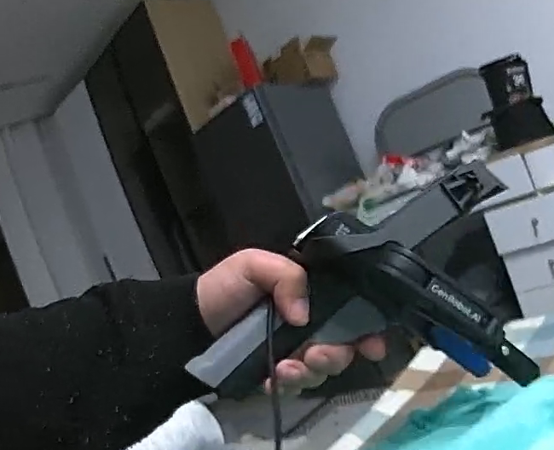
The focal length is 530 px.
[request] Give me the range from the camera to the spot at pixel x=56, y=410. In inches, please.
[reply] The camera is 12.1 inches from the spot at pixel x=56, y=410.
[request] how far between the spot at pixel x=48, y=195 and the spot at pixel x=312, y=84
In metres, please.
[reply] It comes to 1.886 metres.
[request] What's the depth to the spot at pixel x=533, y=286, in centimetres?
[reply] That's 158.7 centimetres.
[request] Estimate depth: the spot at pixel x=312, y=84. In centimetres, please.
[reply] Roughly 239.8 centimetres.
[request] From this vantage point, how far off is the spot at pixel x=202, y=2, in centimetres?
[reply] 278.1 centimetres, roughly.
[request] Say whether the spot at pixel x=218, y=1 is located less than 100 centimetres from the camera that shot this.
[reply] No
